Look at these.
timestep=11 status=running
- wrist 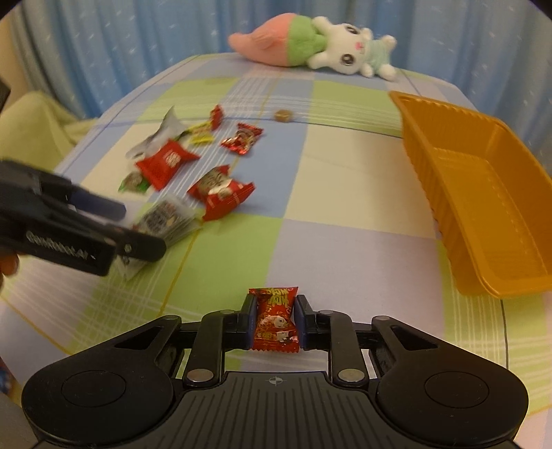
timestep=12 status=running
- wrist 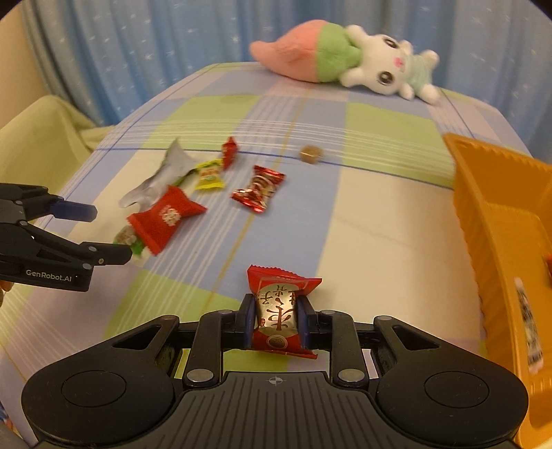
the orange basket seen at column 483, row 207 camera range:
14.2 cm.
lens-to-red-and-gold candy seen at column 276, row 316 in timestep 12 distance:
12.9 cm.
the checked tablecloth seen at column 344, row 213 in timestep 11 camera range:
23.1 cm.
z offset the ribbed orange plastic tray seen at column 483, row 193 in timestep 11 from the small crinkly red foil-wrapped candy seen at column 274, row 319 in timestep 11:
11.6 cm.
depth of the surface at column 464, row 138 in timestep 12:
19.7 cm.
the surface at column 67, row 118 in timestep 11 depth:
85.2 cm.
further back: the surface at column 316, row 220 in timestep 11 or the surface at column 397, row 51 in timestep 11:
The surface at column 397, row 51 in timestep 11.
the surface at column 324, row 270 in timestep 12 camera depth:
19.9 cm.
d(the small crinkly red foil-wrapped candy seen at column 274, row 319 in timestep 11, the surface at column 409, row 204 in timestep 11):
18.9 cm.
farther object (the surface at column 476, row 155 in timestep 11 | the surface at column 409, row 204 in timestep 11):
The surface at column 476, row 155 in timestep 11.
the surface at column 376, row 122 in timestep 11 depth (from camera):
32.9 cm.
